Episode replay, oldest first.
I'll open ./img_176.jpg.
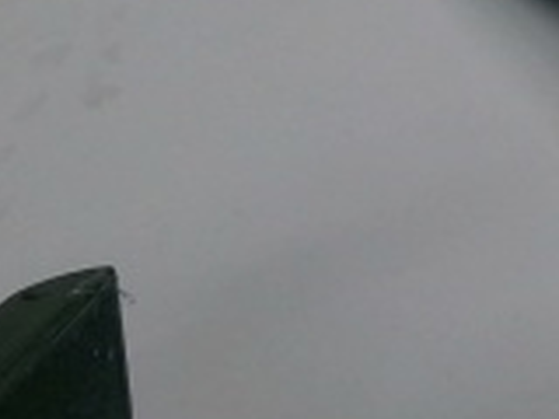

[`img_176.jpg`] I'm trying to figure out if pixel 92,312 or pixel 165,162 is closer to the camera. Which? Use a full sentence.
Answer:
Depth-wise, of pixel 92,312 and pixel 165,162, the nearer is pixel 92,312.
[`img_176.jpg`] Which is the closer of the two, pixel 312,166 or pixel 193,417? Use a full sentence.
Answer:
The nearer to the camera, of pixel 312,166 and pixel 193,417, is pixel 193,417.
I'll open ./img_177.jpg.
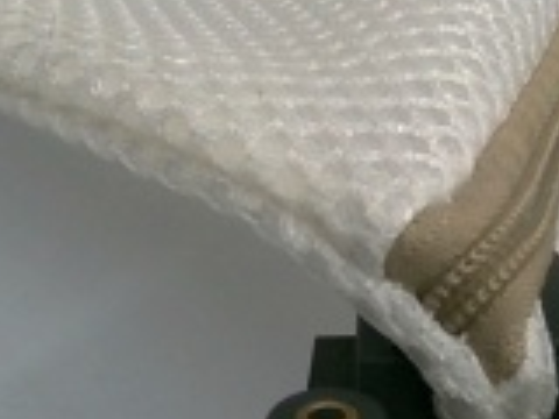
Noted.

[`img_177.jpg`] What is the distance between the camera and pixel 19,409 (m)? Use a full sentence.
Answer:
The range from the camera to pixel 19,409 is 0.117 m.
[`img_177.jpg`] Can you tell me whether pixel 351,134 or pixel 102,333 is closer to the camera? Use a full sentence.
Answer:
Measured from the camera, the closer of pixel 351,134 and pixel 102,333 is pixel 351,134.
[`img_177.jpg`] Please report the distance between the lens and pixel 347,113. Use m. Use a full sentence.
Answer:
The distance between the lens and pixel 347,113 is 0.084 m.
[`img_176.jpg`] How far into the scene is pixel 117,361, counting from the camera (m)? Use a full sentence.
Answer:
Looking through the camera, pixel 117,361 is about 0.095 m away.
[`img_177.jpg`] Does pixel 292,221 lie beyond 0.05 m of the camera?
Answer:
yes
